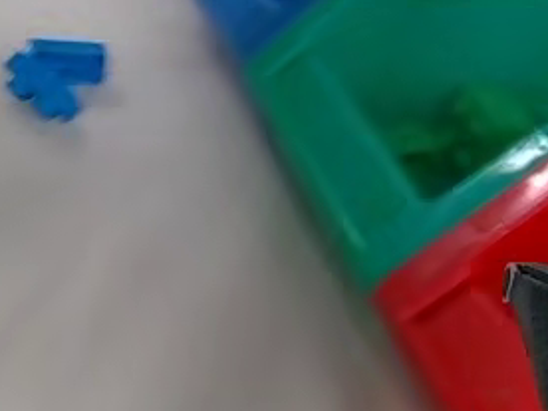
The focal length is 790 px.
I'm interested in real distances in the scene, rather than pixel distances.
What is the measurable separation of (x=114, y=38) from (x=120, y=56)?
0.59 inches

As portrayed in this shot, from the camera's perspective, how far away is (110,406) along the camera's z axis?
20.3 cm

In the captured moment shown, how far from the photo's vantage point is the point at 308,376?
0.227m

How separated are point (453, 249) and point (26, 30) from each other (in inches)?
8.81

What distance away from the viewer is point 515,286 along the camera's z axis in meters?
0.103

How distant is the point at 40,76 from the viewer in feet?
0.975

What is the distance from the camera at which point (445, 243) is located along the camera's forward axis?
0.720 ft

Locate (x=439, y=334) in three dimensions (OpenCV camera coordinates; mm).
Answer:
(44, 34, 212)

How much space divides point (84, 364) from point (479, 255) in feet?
0.362

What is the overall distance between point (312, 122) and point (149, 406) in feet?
0.381

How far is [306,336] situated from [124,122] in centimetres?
12.1

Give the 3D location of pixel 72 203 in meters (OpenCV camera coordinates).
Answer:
(-0.069, -0.001, 0.263)

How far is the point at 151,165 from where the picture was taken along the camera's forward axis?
291mm

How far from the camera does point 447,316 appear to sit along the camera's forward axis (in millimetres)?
213

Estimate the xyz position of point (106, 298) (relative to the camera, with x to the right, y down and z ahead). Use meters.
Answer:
(-0.050, 0.028, 0.233)

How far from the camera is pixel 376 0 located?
0.295 meters

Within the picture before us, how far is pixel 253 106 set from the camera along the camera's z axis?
1.114 feet

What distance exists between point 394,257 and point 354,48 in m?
0.106
